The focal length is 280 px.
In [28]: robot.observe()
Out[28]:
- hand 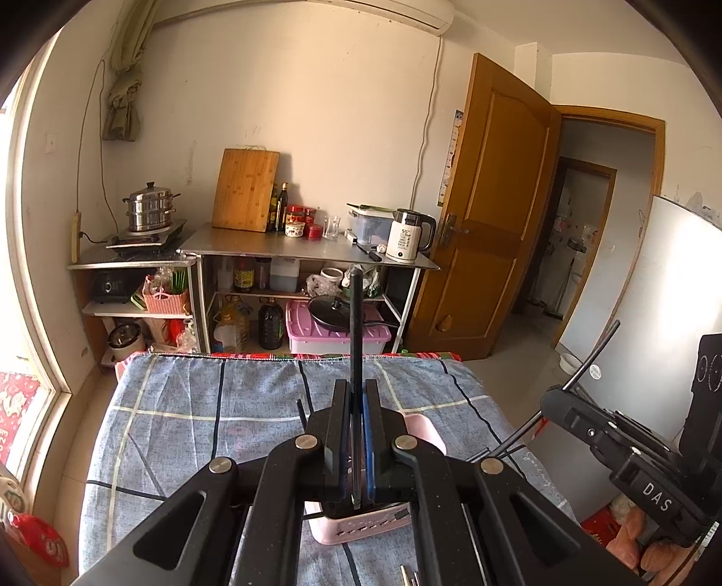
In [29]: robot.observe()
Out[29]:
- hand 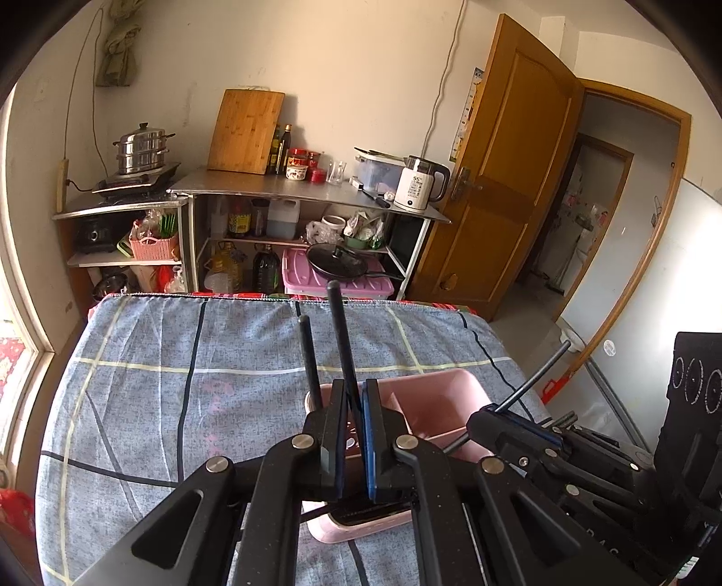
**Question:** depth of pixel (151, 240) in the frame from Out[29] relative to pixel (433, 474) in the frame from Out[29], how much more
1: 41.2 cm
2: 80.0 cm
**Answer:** 2: 80.0 cm

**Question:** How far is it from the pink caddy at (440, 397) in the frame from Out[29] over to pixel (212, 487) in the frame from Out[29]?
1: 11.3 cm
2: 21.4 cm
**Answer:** 2: 21.4 cm

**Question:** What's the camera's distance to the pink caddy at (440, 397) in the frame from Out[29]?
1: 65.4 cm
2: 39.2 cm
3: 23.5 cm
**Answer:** 3: 23.5 cm

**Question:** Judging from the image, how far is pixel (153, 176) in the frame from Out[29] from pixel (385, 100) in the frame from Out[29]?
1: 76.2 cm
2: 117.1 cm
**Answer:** 2: 117.1 cm

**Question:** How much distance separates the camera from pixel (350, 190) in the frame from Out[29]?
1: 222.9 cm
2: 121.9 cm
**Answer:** 2: 121.9 cm

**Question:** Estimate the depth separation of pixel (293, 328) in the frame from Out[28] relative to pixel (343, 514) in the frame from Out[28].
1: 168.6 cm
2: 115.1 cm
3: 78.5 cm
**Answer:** 2: 115.1 cm

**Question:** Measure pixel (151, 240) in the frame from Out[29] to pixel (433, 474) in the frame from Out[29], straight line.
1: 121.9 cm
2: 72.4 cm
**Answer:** 1: 121.9 cm

